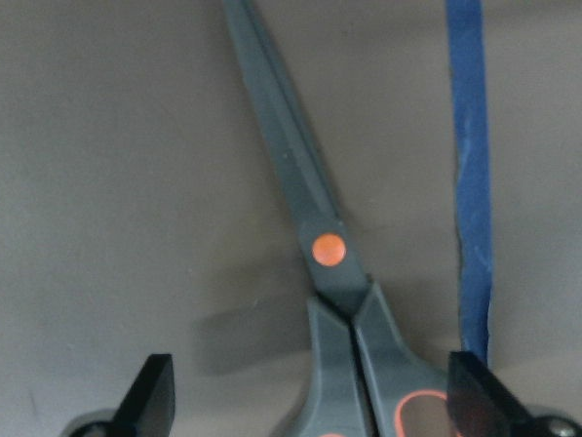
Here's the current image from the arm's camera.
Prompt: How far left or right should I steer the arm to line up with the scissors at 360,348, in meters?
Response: Just about 0.015 m to the right.

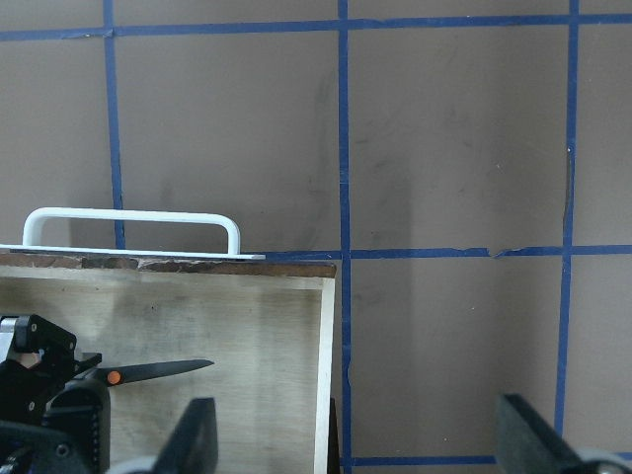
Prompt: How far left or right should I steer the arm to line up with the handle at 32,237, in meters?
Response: Just about 0.229 m to the left.

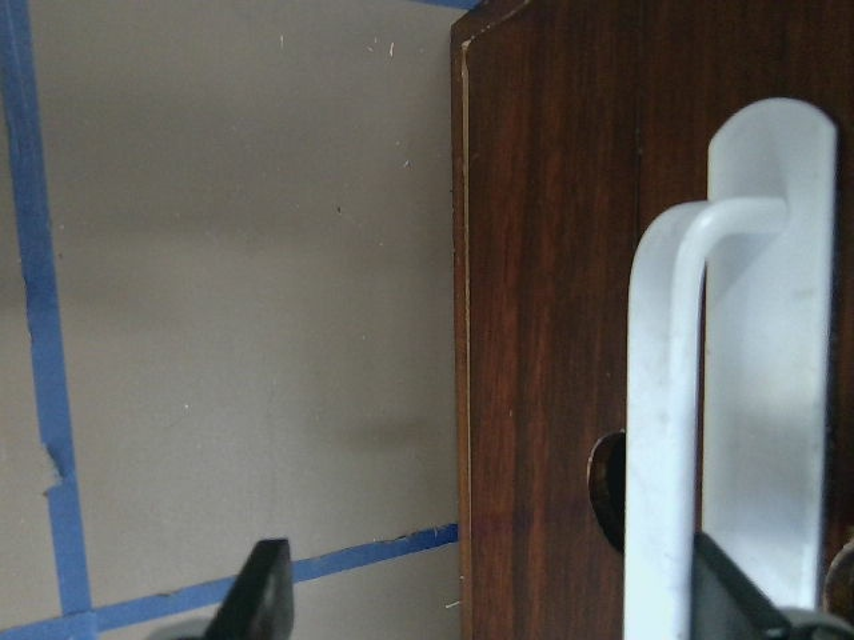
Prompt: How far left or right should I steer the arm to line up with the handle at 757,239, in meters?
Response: Just about 0.060 m to the right.

